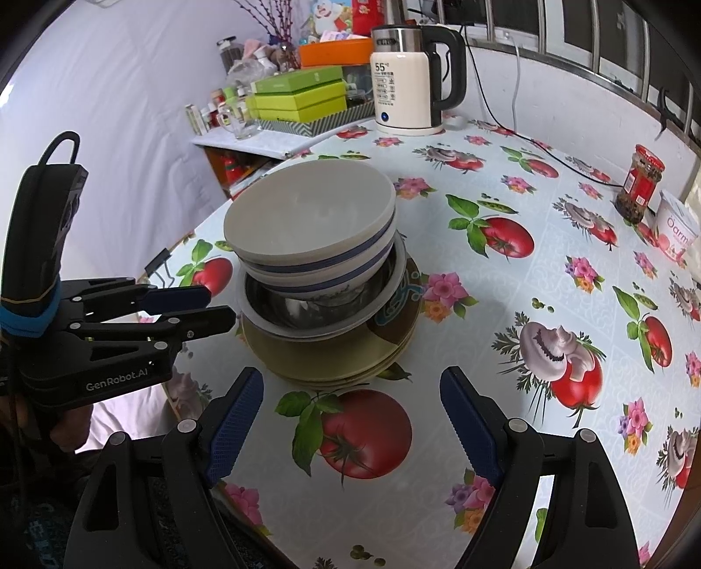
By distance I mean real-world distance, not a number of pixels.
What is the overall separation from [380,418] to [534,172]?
17.68 inches

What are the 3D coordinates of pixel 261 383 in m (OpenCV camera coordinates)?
(-0.040, 0.038, 0.113)

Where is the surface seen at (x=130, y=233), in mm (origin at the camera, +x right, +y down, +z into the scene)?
(-928, -274, 837)

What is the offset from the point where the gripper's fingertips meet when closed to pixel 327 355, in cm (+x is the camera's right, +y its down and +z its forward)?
(-1.6, 0.3, 5.1)

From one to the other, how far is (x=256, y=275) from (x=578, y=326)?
0.910ft

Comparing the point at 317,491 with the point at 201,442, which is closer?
the point at 201,442

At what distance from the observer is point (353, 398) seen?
0.192 m

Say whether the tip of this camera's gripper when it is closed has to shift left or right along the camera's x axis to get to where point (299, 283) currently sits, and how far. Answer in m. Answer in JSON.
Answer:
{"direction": "left", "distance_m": 0.028}

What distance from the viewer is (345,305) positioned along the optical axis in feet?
0.563

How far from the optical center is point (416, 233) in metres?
0.283

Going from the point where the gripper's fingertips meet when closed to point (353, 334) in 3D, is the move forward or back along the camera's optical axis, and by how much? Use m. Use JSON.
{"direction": "forward", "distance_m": 0.061}

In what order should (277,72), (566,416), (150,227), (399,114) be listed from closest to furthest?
(566,416) < (399,114) < (277,72) < (150,227)

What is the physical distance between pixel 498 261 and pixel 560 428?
17.3cm

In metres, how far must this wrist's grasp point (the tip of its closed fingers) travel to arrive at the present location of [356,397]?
0.074

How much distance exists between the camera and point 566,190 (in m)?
0.309

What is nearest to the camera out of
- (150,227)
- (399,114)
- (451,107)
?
(451,107)

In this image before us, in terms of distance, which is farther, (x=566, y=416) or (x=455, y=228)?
(x=455, y=228)

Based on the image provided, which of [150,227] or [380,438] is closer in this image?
[380,438]

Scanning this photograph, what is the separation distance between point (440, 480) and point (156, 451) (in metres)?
0.169

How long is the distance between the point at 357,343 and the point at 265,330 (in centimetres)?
6.3

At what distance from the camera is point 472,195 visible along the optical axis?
31.3 centimetres

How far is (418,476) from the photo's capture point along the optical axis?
5.94 inches

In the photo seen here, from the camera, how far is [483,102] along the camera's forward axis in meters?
0.524

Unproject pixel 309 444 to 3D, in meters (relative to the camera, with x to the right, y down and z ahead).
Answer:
(-0.029, 0.107, 0.175)

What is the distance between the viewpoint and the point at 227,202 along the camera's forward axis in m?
0.384

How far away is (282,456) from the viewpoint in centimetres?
17.1

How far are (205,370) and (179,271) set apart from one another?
0.564 ft
